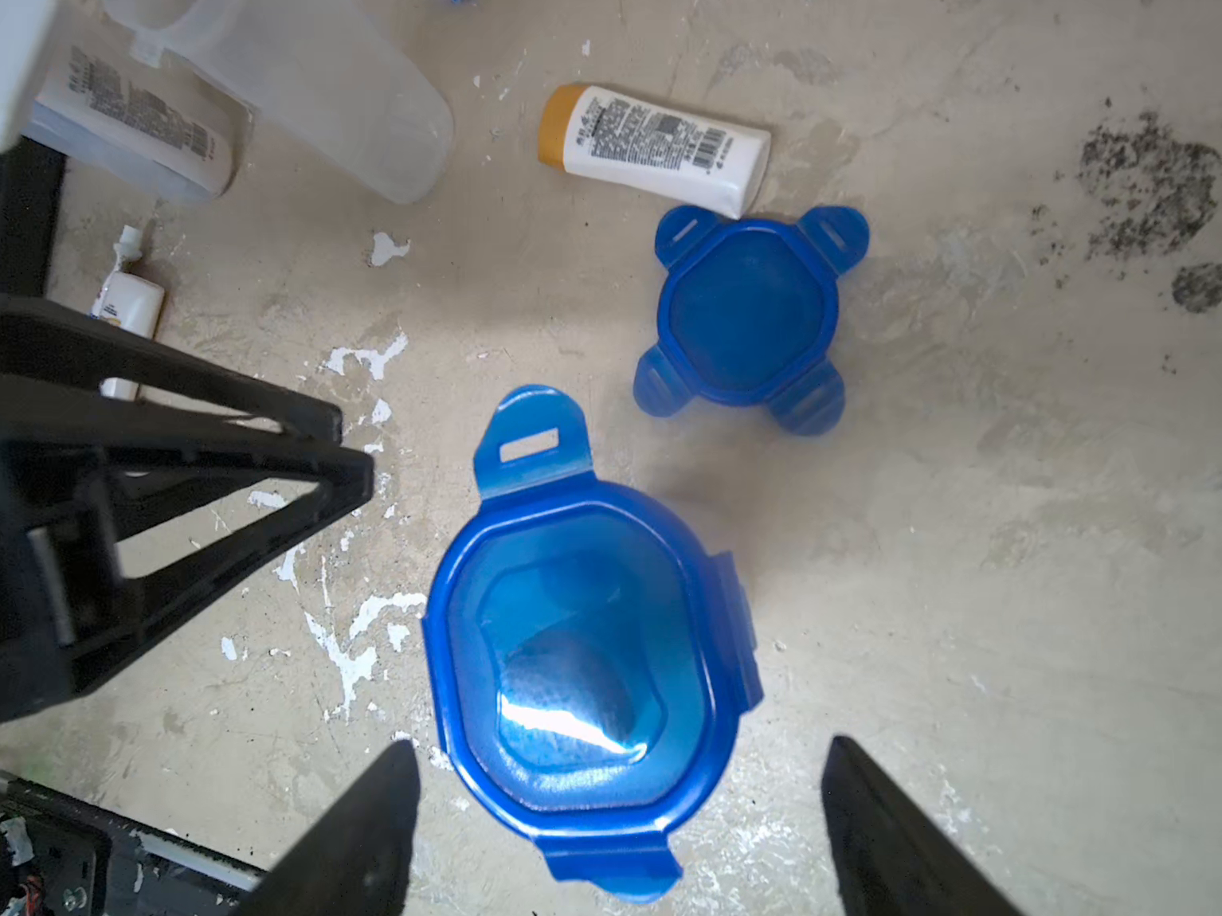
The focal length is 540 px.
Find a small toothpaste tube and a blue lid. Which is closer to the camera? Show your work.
Small toothpaste tube: pixel (616, 138), depth ~ 27.0 cm
Blue lid: pixel (585, 620), depth ~ 13.3 cm
Compare the depths: 13.3 < 27.0
Answer: blue lid
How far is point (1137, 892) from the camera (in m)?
0.210
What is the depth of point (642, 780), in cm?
12.9
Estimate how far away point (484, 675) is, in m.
0.141
